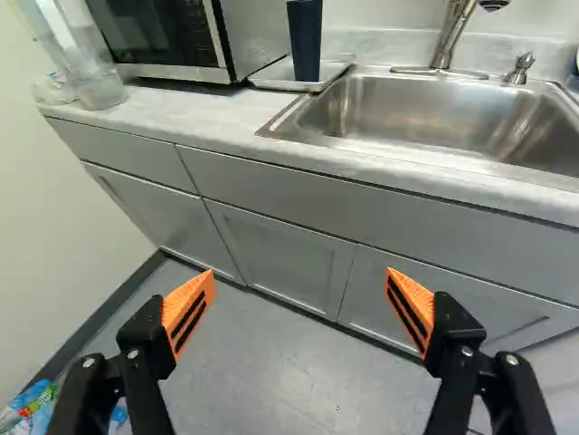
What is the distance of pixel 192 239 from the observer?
90.4 centimetres

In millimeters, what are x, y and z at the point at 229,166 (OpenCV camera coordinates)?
(-149, -133, 474)

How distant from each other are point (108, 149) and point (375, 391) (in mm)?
1271

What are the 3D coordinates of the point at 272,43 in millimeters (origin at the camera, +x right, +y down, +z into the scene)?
(-77, -568, 662)

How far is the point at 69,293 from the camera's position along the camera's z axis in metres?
0.939

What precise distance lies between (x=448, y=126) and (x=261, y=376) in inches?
44.60

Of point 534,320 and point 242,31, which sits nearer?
point 534,320

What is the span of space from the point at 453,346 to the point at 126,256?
140.2 cm

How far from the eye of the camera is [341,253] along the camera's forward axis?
54.6cm

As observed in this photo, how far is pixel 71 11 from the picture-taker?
0.432 meters

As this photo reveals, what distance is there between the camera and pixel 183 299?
139mm

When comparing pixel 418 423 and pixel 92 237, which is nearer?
pixel 418 423

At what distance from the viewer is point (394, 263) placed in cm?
49.2

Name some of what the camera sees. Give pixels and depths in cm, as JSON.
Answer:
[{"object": "pale tray", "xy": [280, 80], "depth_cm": 61.4}, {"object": "dark blue cup", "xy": [305, 40], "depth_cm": 54.1}]

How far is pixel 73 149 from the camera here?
0.776 metres

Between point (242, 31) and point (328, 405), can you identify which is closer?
point (242, 31)

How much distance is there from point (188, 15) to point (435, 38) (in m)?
0.682

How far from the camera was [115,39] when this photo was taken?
1.952 ft
